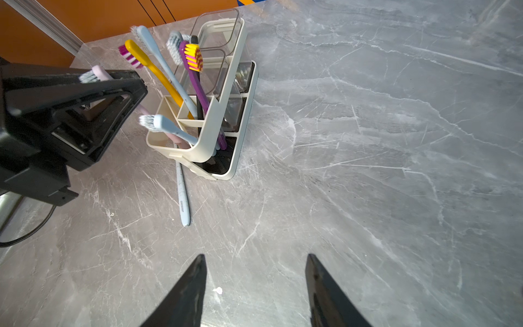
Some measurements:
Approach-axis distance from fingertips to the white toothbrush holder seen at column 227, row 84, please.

Approximately 20.9 centimetres.

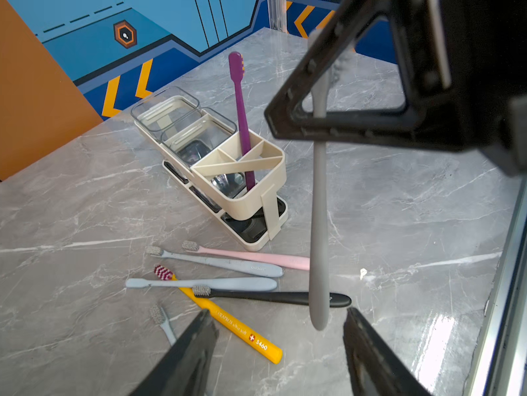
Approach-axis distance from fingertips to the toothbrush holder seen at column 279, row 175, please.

Approximately 15.5 centimetres.

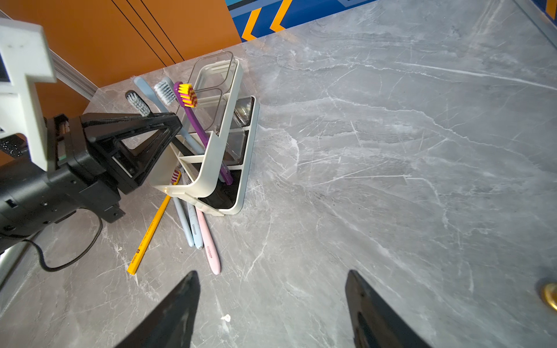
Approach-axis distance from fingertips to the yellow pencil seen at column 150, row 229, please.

Approximately 20.9 centimetres.

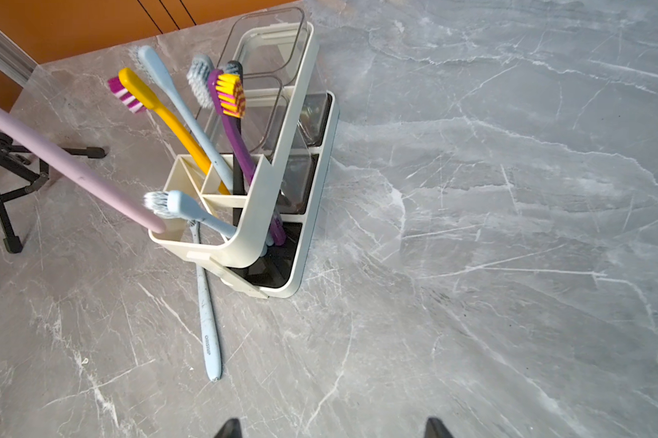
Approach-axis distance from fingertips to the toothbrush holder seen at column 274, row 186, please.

Approximately 18.7 centimetres.

